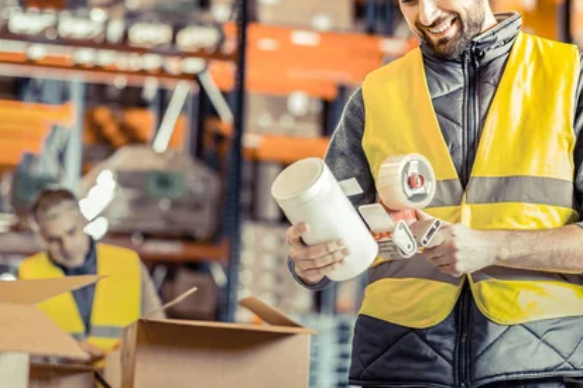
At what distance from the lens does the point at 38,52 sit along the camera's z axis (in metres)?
7.82

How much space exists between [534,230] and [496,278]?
0.14m

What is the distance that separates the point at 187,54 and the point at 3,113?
355cm

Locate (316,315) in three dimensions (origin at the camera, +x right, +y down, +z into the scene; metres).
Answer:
(0.16, 0.78, 8.90)

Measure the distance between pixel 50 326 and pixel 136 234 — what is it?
5.52m

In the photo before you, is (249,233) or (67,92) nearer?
(249,233)

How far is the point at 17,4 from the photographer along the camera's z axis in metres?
7.54

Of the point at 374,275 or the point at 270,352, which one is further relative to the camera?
the point at 270,352

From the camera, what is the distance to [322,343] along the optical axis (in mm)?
8876

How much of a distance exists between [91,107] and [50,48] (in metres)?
3.19

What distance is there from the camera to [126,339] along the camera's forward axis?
359 centimetres

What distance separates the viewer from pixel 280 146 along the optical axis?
10.3 m

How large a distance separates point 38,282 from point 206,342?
0.78 meters

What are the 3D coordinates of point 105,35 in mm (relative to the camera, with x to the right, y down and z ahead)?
(-1040, -883, 7710)

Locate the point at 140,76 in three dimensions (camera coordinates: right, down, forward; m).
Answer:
(-0.89, -0.69, 8.17)

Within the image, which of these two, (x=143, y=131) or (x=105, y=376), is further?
(x=143, y=131)

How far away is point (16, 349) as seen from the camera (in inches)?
92.5

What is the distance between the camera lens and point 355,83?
10.0 m

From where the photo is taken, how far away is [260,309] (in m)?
3.56

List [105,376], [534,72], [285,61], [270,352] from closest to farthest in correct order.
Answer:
1. [534,72]
2. [270,352]
3. [105,376]
4. [285,61]

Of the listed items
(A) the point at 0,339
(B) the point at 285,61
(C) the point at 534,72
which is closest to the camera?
(A) the point at 0,339

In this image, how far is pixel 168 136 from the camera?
389 inches

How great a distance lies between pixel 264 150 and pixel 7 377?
26.2 feet
